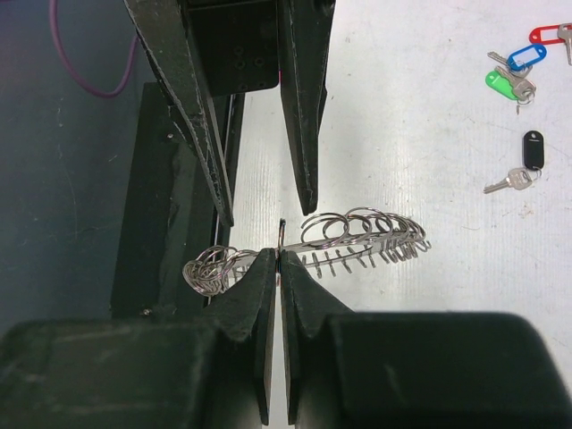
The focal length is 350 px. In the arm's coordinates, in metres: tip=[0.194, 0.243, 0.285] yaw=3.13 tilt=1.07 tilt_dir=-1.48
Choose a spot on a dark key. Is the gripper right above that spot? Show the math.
Dark key: at (533, 140)
Going straight down, the gripper lands at: (322, 274)
Offset right in the picture ≈ 0.249 m
Offset up in the picture ≈ 0.154 m
Picture right, in the arm's axes = (cos(yaw), sin(yaw)) = (cos(3.13), sin(3.13)) = (-1.000, 0.012)
Picture up, in the arm's axes = (-sin(yaw), cos(yaw)) = (-0.012, -1.000)
Move = offset right · picture right + offset up · picture up = 0.249 · (-1.000, 0.012) + 0.154 · (-0.012, -1.000) = (-0.251, -0.151) m
Target = tip + move = (0.194, 0.243) + (-0.251, -0.151) = (-0.057, 0.092) m
Distance to move = √((-0.251)² + (-0.151)²) = 0.293 m
Lined up (within 0.02 m)? 0.293 ≥ 0.02, so no
